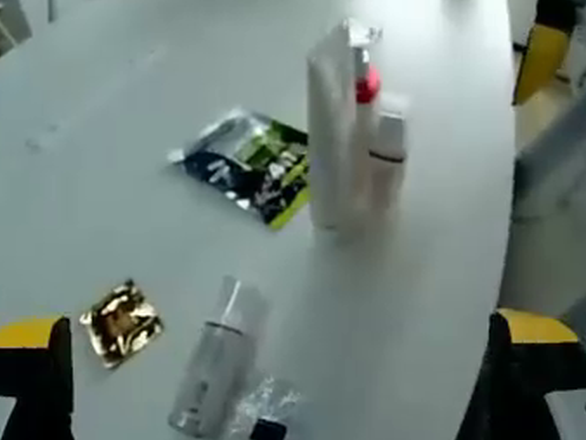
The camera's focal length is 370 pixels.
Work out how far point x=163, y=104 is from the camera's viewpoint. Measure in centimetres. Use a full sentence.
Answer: In this image, the depth of point x=163, y=104 is roughly 45.9cm.
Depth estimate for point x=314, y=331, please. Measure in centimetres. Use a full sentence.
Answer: From the lens, point x=314, y=331 is about 27.1cm away.
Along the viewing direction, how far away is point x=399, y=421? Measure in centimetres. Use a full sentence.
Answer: Point x=399, y=421 sits 22.4cm from the camera.
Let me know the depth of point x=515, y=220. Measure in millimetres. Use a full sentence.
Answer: Point x=515, y=220 lies at roughly 322mm from the camera.
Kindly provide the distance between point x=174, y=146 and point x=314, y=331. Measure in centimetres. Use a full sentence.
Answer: The segment joining point x=174, y=146 and point x=314, y=331 has a length of 26.7cm.
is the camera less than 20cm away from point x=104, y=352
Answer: No
